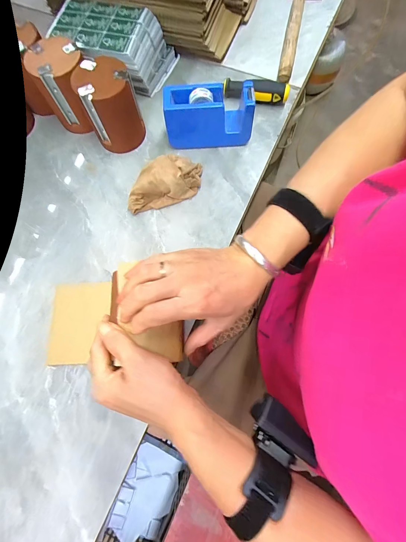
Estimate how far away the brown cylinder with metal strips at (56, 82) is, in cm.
40.9
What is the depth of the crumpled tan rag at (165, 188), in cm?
39.4
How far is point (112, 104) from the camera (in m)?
0.363
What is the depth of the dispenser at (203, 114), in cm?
40.7
